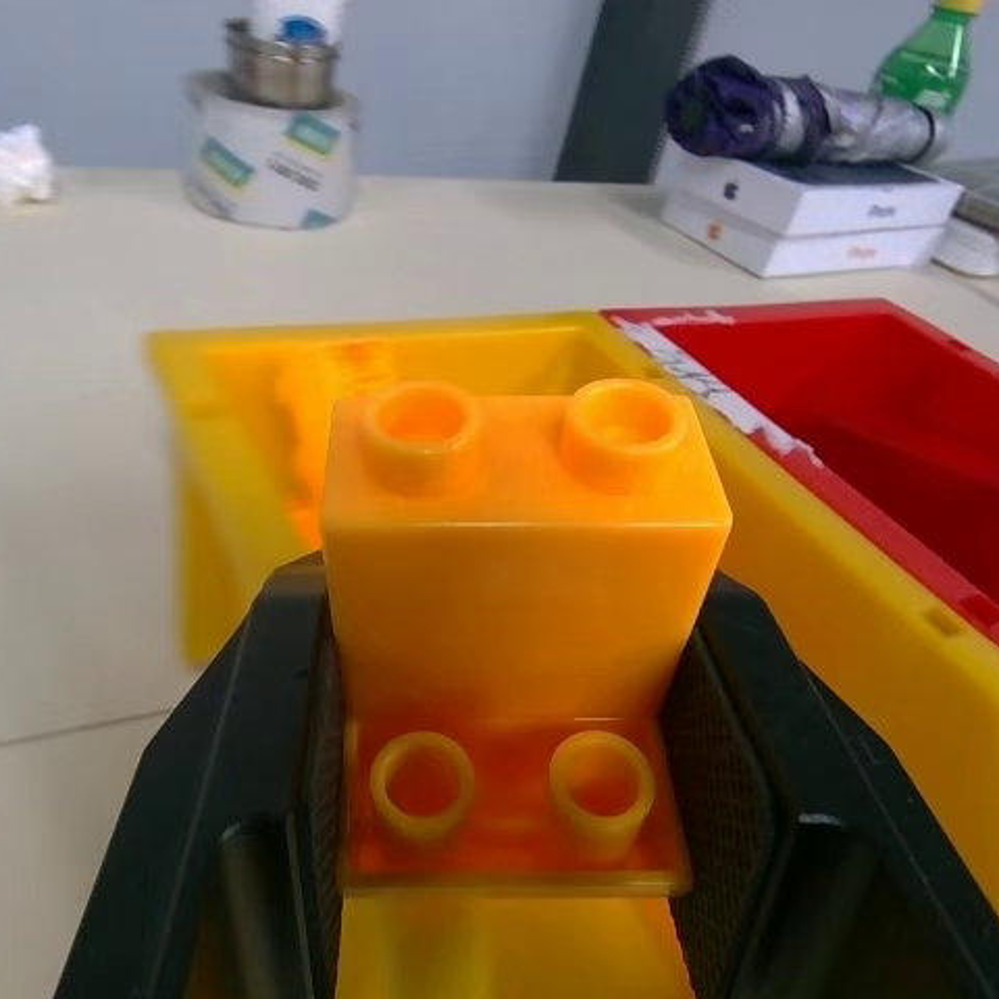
The span of the orange-yellow block @ 525,542 from edge to edge is 3.4 cm.
